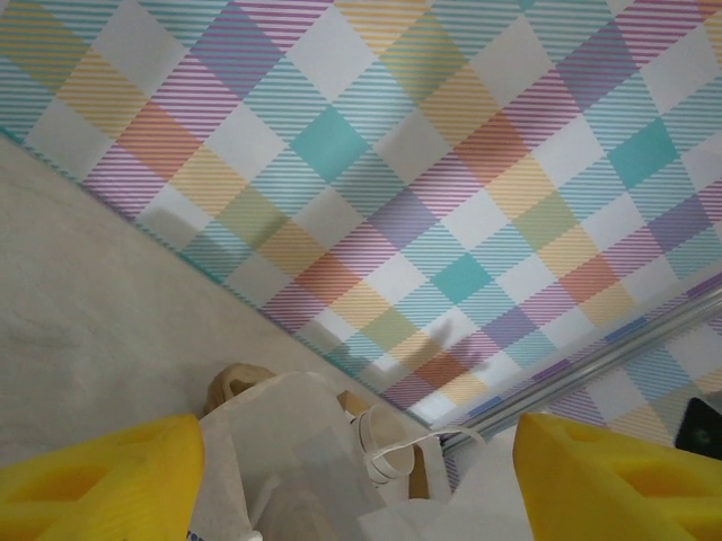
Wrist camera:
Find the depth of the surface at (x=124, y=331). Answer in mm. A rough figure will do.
around 550 mm
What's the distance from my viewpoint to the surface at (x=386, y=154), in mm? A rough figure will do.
around 671 mm
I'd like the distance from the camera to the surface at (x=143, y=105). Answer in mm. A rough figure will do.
around 605 mm
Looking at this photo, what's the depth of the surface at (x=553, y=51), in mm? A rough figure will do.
around 598 mm
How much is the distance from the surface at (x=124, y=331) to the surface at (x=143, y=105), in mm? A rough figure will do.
around 309 mm
